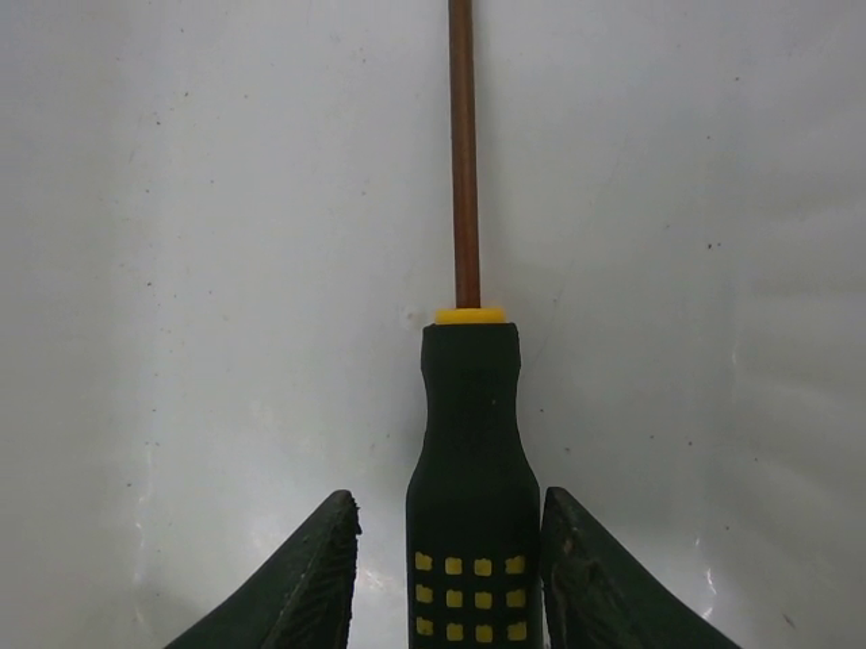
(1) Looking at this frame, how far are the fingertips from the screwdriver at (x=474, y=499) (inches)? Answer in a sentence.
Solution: The screwdriver at (x=474, y=499) is located 0.4 in from the end effector's fingertips.
